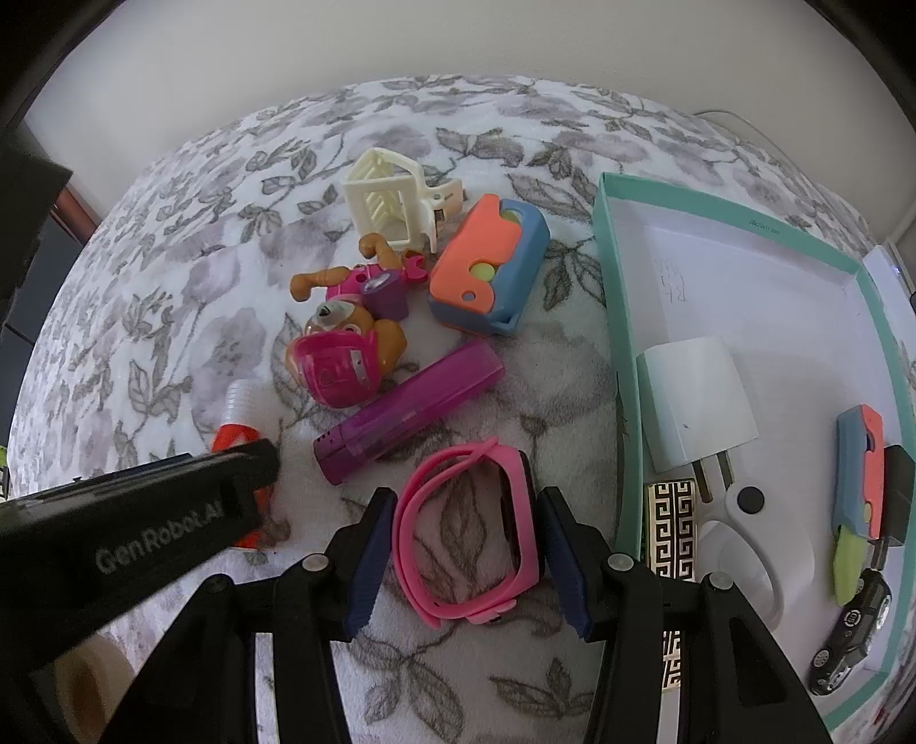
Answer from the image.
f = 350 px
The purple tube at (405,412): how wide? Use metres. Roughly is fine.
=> 0.02
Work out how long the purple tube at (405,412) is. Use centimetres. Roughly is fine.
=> 8
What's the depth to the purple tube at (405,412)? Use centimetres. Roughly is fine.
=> 13
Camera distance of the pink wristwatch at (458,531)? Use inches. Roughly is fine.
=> 5
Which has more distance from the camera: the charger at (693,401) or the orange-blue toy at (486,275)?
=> orange-blue toy
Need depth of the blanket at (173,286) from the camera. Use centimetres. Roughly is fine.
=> 19
